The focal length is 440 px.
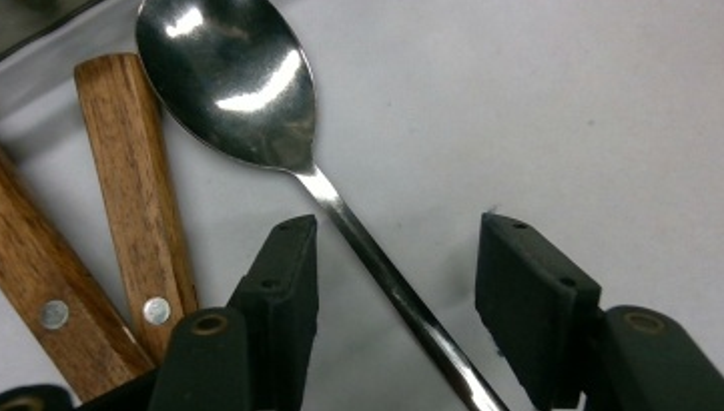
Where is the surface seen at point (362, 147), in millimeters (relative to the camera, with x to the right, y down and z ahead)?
(0, -15, 115)

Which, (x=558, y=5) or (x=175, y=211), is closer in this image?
(x=175, y=211)

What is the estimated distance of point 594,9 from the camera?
126 millimetres

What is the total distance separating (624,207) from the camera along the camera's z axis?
119 millimetres

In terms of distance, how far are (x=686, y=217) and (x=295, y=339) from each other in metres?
0.12

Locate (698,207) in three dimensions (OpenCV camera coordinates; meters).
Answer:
(0.094, 0.001, 0.121)

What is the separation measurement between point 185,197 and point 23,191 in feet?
0.11

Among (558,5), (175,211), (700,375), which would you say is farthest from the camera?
(558,5)

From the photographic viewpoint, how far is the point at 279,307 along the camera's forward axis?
0.207 ft

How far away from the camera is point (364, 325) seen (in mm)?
109

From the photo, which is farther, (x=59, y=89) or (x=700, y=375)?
(x=59, y=89)

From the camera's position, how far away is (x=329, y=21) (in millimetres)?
118

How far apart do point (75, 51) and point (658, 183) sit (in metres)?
0.16

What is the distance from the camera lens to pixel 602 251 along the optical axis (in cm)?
11.7

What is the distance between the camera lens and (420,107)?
0.12m

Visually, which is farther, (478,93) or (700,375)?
(478,93)

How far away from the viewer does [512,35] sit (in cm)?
12.2

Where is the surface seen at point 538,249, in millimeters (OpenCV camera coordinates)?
(31, 8, 77)

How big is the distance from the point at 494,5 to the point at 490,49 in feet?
0.04

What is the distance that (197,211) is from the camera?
0.11 metres

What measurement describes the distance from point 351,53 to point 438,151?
0.04 meters

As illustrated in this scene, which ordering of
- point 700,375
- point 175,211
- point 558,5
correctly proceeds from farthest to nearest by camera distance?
point 558,5
point 175,211
point 700,375
